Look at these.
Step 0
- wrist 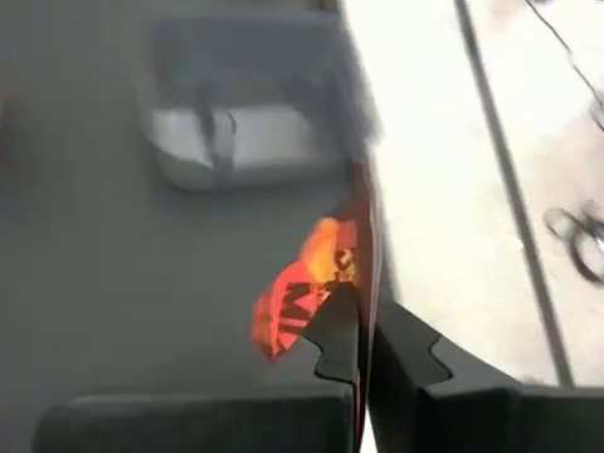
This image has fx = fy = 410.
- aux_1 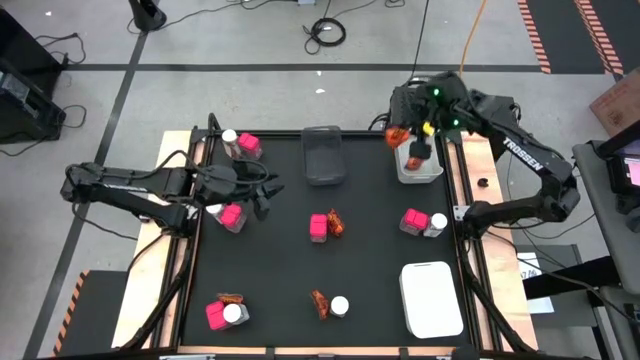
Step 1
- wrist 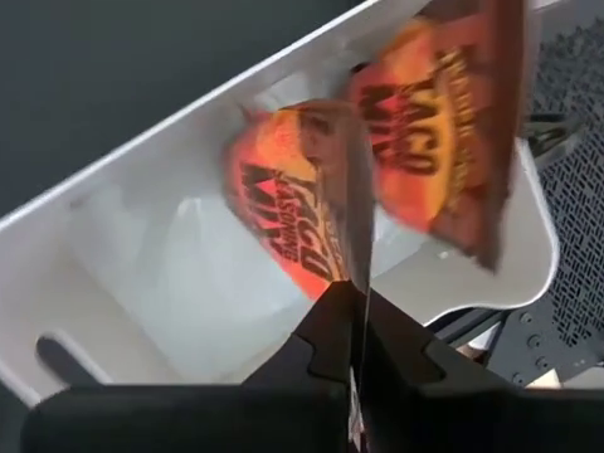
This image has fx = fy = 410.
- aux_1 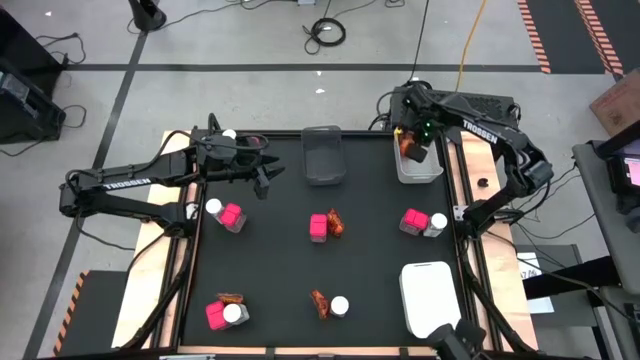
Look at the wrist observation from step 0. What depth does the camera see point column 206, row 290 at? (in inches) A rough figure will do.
14

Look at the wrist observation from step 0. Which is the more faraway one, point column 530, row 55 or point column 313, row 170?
point column 530, row 55

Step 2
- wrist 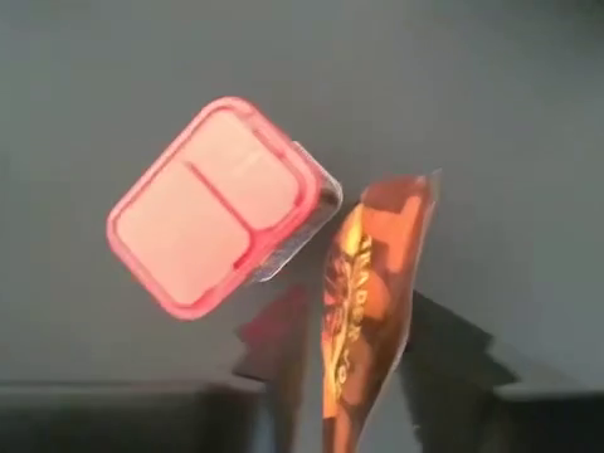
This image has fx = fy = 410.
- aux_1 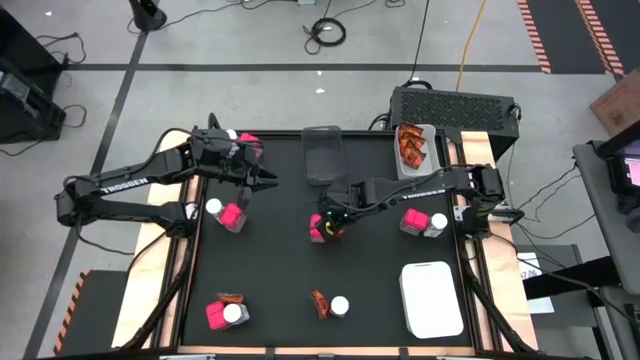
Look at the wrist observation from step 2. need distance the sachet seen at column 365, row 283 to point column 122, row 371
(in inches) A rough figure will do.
8

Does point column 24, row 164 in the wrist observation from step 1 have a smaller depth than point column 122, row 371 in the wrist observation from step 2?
yes

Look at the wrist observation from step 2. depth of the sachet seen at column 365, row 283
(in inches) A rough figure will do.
4

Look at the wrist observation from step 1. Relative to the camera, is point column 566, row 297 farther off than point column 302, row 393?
yes

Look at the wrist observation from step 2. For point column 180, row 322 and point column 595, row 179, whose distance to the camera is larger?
point column 180, row 322

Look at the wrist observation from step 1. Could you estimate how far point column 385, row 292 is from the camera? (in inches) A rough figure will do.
9

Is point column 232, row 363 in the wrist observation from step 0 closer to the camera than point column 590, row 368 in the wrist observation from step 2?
no

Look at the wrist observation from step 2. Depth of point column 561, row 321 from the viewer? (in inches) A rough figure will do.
7

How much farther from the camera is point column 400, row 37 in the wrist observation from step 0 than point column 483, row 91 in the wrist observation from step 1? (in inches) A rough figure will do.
64

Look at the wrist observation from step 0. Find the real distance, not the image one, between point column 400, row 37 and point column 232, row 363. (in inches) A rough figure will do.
69

